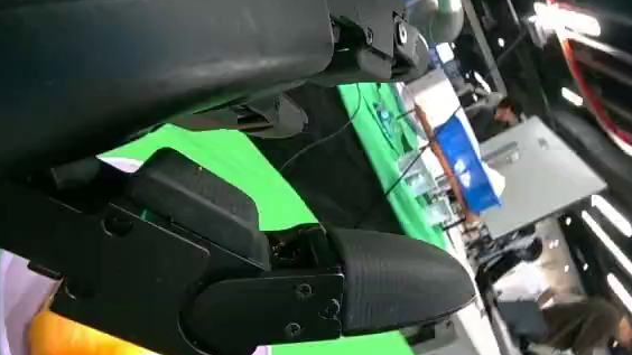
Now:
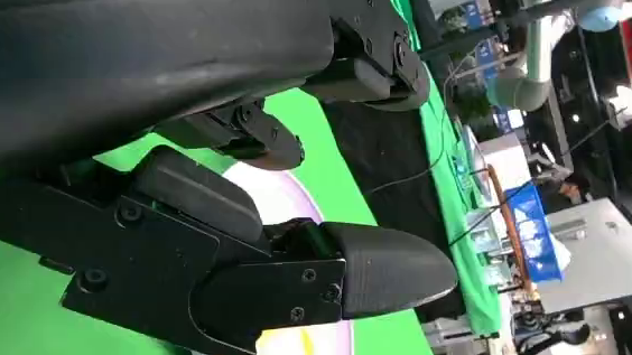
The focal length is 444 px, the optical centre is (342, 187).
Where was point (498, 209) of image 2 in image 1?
[427, 149]
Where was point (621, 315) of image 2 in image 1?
[568, 220]
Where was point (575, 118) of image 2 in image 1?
[500, 42]
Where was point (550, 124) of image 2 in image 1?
[478, 53]
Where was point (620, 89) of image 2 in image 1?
[536, 6]
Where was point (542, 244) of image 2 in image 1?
[476, 174]
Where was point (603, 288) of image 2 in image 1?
[541, 203]
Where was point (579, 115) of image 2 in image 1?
[504, 39]
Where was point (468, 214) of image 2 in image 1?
[399, 160]
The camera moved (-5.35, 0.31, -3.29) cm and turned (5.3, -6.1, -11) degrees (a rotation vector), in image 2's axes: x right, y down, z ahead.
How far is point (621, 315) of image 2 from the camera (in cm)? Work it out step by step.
In image 1: (568, 220)
Lens distortion: small
With the camera's turn undone = (568, 220) rotated by (-5.3, 6.1, 11) degrees = (620, 316)
Parallax in x = 620 - 621 = -1 px, too small to triangulate
Estimated depth: about 499.9 cm
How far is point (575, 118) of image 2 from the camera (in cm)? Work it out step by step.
In image 1: (500, 42)
Lens distortion: small
With the camera's turn undone = (500, 42) rotated by (-5.3, 6.1, 11) degrees = (573, 118)
Parallax in x = 573 - 575 = -2 px, too small to triangulate
Estimated depth: about 542.7 cm
